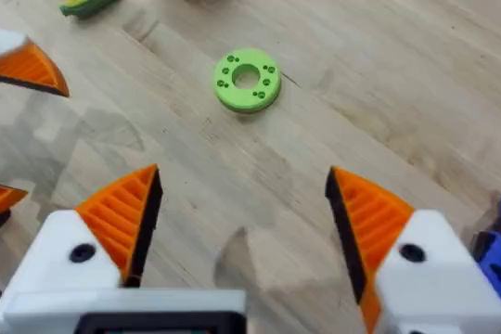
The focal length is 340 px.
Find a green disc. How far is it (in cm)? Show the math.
Pixel: (245, 100)
Edges: (213, 81), (280, 81)
Size in pixels = 280 - 213 = 67 px
Actual size ~ 8.8 cm
Distance from the camera = focal length * actual size / size in pixels = 340 * 8.8 / 67 = 44.7 cm
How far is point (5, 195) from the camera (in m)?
0.27
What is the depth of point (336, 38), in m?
0.47
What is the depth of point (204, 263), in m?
0.41
